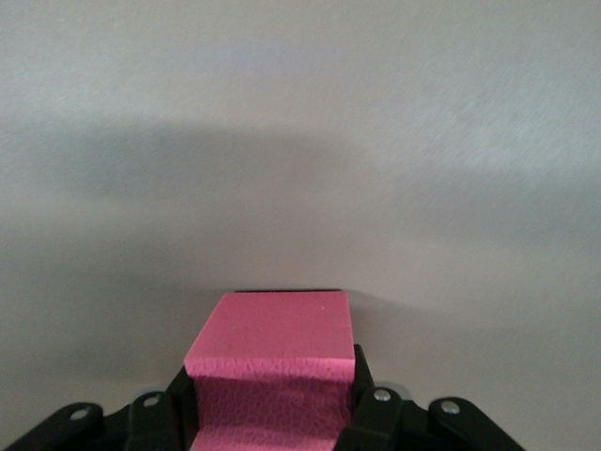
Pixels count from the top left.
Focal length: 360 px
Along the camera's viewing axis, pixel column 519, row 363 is 179 millimetres out.
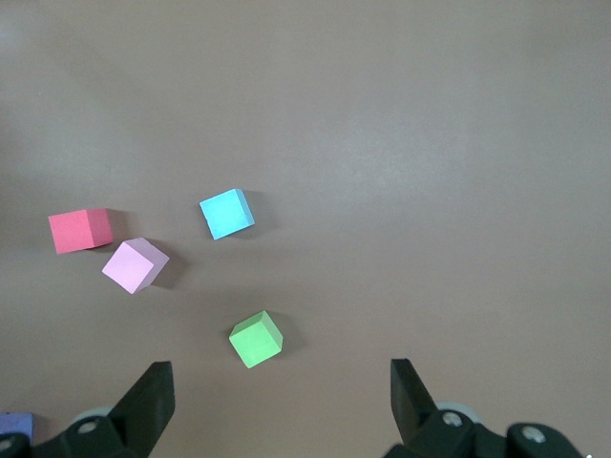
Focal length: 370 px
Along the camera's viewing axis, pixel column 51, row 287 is 629 millimetres out.
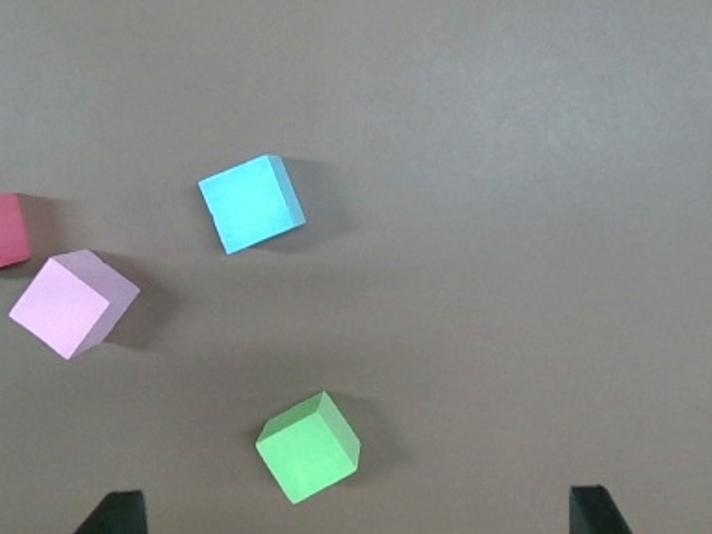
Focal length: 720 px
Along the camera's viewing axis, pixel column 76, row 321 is 582 millimetres out.
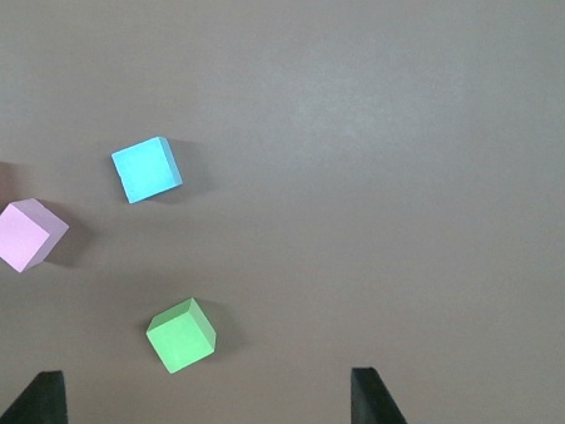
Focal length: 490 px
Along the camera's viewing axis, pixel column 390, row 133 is 620 millimetres out.
